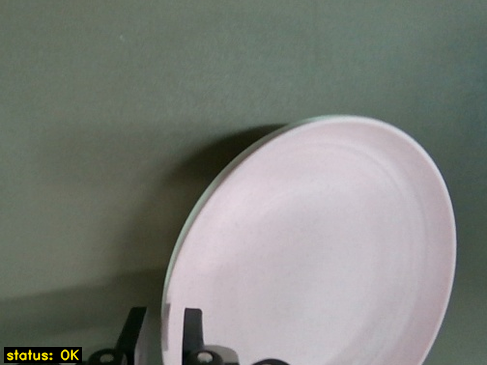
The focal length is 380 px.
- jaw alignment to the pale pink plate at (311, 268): right: 81 mm, up: 20 mm
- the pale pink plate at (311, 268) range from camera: 216 mm
